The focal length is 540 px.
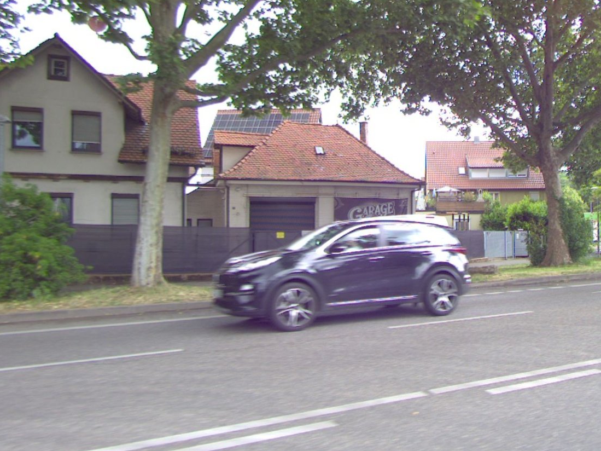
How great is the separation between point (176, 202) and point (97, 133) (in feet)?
10.8

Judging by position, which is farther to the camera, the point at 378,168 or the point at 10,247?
the point at 378,168

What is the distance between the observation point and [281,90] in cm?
1719

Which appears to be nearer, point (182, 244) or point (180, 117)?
point (182, 244)

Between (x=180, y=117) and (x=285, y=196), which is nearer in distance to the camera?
(x=180, y=117)

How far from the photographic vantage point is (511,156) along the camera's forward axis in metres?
22.2

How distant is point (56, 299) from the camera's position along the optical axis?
11458 mm

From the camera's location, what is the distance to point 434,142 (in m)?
62.4

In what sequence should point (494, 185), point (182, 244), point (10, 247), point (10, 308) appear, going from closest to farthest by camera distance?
point (10, 308) → point (10, 247) → point (182, 244) → point (494, 185)

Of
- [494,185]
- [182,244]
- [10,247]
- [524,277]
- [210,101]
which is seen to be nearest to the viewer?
[10,247]

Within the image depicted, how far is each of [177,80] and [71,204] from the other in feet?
28.9

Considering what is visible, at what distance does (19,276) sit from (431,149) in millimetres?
54732

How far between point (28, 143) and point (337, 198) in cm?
1314

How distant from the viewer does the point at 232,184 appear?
1018 inches

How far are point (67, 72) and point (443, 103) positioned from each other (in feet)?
44.9

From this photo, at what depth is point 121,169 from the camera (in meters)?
19.2

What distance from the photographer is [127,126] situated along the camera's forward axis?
20.0 m

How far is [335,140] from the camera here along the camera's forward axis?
28.9 m

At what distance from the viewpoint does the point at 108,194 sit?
757 inches

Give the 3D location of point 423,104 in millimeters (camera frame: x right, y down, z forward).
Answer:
(4781, -4537, 20432)

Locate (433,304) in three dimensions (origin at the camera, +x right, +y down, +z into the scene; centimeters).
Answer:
(250, 143, 987)

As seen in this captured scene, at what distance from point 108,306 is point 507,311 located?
735 cm

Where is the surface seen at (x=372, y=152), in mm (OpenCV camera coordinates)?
(3900, -3735, 28579)
